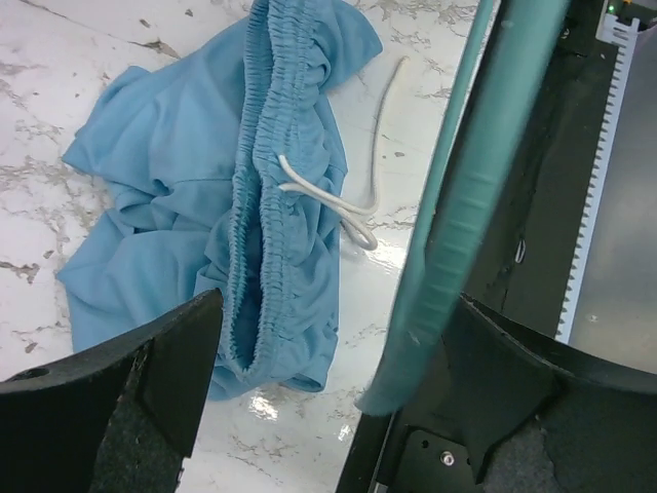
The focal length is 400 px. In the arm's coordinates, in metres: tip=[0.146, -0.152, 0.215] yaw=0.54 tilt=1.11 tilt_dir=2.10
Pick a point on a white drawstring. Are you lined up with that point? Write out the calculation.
White drawstring: at (347, 211)
Spot straight below the gripper: (325, 321)
Offset right in the image ≈ 0.017 m
Offset up in the image ≈ 0.087 m
Image right, in the arm's axes = (cos(yaw), sin(yaw)) = (cos(0.54), sin(0.54)) = (0.858, 0.514)
Image up, in the arm's axes = (-sin(yaw), cos(yaw)) = (-0.514, 0.858)
Move = offset right × image right + offset up × image up = 0.017 × (0.858, 0.514) + 0.087 × (-0.514, 0.858) = (-0.030, 0.083) m
Target = tip + move = (0.146, -0.152) + (-0.030, 0.083) = (0.116, -0.069) m
Distance to move = √((-0.030)² + 0.083²) = 0.088 m
Lined up (within 0.02 m)? 0.088 ≥ 0.02, so no
